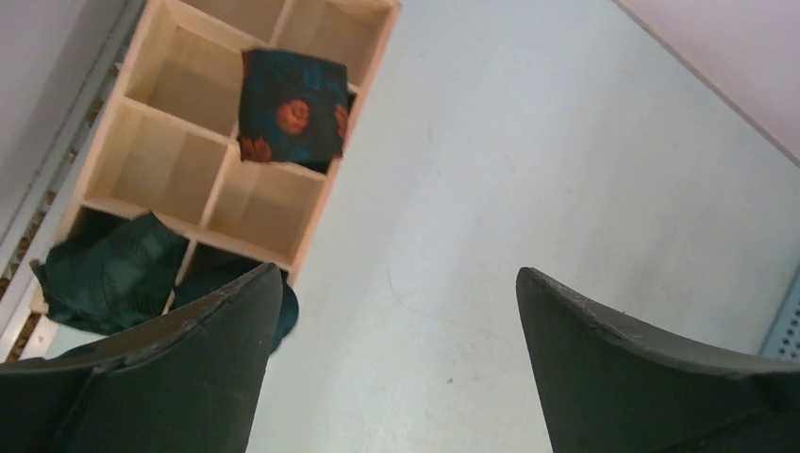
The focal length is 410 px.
To grasp the fabric @ x=292, y=103, what opening width is needed, in centimeters? Format: JSON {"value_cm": 7.7}
